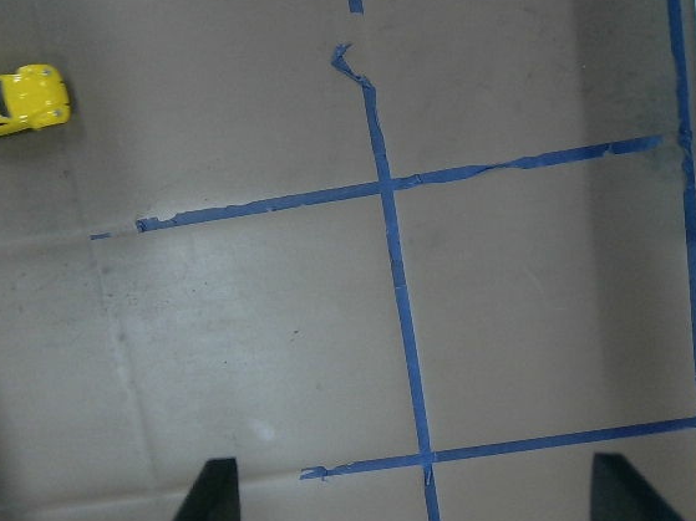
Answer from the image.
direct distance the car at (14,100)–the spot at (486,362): 0.430 m.
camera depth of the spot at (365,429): 0.506 m.
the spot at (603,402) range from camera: 0.484 m.
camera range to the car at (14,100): 0.450 m.
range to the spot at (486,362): 0.486 m.
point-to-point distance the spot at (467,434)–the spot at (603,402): 0.119 m.
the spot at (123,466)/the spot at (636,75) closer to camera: The spot at (636,75).
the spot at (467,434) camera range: 0.499 m.
